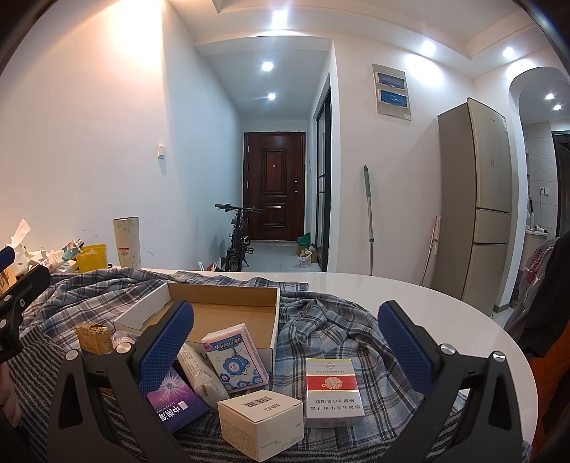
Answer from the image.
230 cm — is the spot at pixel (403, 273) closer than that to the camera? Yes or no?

Yes.

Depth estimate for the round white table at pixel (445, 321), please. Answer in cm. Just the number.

32.8

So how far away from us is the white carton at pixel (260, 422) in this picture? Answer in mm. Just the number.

111

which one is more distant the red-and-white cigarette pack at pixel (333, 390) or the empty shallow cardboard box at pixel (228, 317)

empty shallow cardboard box

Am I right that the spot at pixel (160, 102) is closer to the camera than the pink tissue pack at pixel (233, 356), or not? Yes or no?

No.

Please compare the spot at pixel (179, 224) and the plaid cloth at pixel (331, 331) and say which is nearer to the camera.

plaid cloth at pixel (331, 331)

